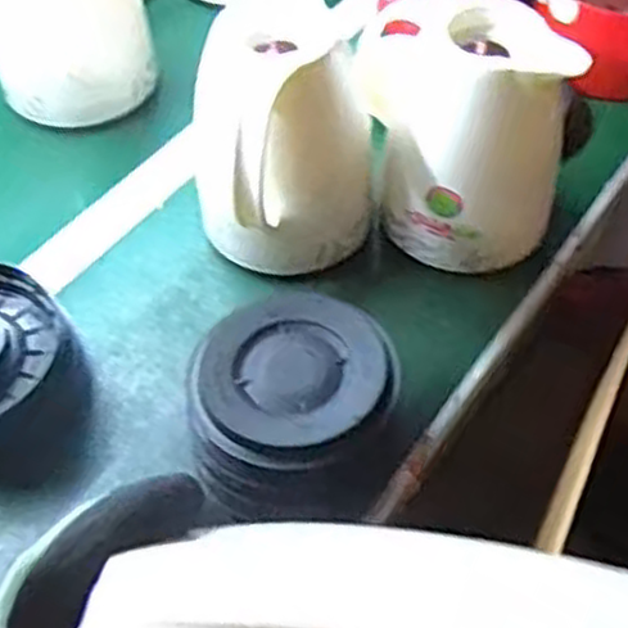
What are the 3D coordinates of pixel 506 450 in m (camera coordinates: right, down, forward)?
(0.228, 0.161, 1.103)

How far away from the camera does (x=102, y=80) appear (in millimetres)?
817

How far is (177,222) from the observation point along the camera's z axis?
0.79m

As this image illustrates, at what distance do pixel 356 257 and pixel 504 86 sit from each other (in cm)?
19.2

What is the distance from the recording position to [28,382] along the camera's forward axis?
0.63 metres

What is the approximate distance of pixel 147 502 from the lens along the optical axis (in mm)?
276

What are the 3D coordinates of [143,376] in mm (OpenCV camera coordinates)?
(-124, 46, 701)

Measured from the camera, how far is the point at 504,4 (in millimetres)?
719

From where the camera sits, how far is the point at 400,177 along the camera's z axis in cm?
72.8

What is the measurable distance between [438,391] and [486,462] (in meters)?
0.42

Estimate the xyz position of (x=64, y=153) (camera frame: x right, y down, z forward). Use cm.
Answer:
(-23.6, -15.3, 91.2)

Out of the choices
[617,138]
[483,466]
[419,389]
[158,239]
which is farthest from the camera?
[483,466]

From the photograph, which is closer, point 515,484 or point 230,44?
point 230,44

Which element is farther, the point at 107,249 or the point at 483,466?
the point at 483,466

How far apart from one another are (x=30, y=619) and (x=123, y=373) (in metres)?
0.43

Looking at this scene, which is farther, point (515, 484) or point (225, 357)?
point (515, 484)

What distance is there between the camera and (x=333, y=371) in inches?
24.16

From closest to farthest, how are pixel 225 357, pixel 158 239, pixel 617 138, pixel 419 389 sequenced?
pixel 225 357 → pixel 419 389 → pixel 158 239 → pixel 617 138

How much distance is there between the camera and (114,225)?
787 millimetres

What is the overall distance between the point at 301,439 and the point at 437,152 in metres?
0.24

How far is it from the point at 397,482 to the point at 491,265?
20.4 centimetres

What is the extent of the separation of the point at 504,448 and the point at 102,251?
555 mm

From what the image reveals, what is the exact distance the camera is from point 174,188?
0.81m
